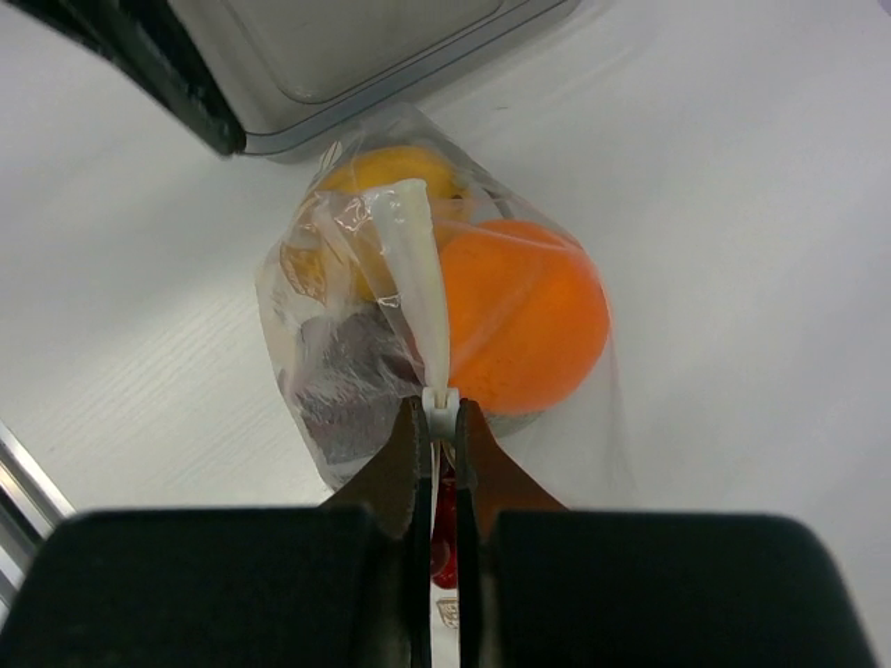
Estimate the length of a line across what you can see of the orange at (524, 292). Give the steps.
True size ~ 6.8 cm
Opposite edges: (519, 222), (535, 411)
Apparent size = sqrt((535 - 519)**2 + (411 - 222)**2) = 190 px
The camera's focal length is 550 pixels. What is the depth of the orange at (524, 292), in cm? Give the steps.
Depth = focal length * true size / apparent size = 550 * 6.8 / 190 = 19.7 cm
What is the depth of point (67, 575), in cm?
3.2
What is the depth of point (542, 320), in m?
0.183
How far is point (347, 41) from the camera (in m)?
0.385
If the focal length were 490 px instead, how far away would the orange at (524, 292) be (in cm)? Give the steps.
Depth = focal length * true size / apparent size = 490 * 6.8 / 190 = 17.5 cm
